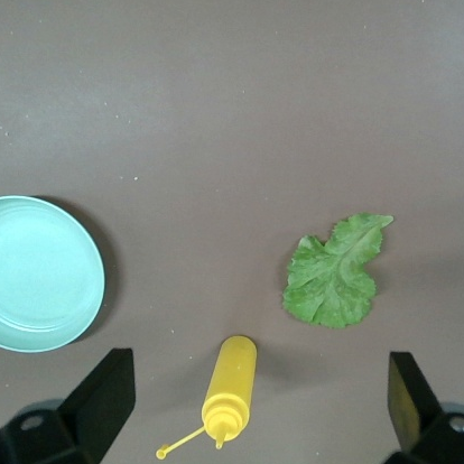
How do I reposition the tool tip sideways and up or down so it's aimed at the yellow squeeze bottle? Use centimetres. No need to be exact. Answer: 5 centimetres to the left and 17 centimetres down
How should I move, left or right, to get my gripper in line with the green lettuce leaf? Answer: Right
Measured only along the gripper's pointing direction, how far away from the fingertips is the yellow squeeze bottle? Use centimetres. No need to be exact. Answer: 24 centimetres
